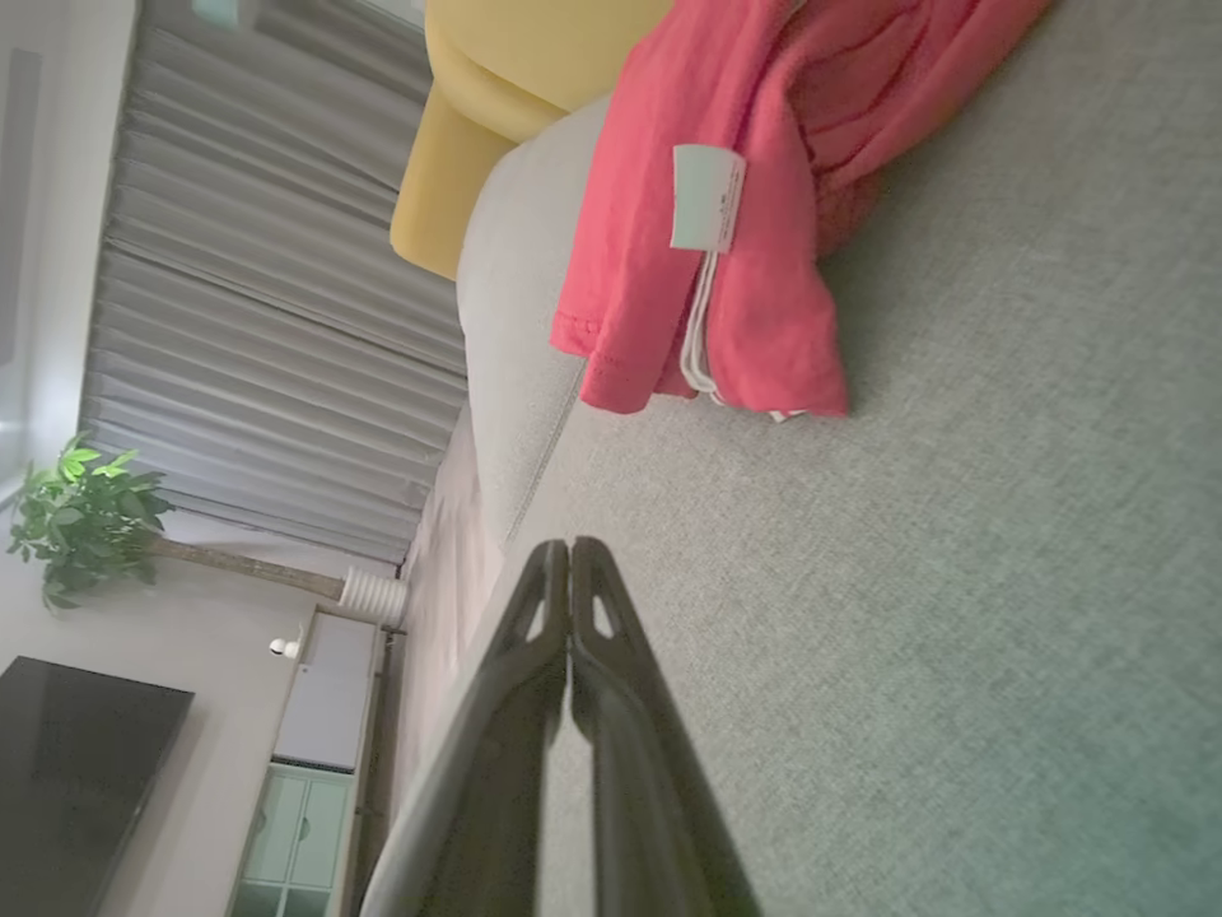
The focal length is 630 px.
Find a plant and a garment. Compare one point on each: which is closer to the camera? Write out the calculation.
Plant: at (87, 517), depth ≈ 289.5 cm
Garment: at (754, 192), depth ≈ 16.9 cm
Compare the depths: 16.9 < 289.5
Closer to the camera: garment
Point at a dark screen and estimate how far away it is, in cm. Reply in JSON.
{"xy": [22, 790], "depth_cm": 212.2}
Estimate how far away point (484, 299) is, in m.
1.233
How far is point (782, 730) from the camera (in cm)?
16.9
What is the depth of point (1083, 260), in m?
0.130
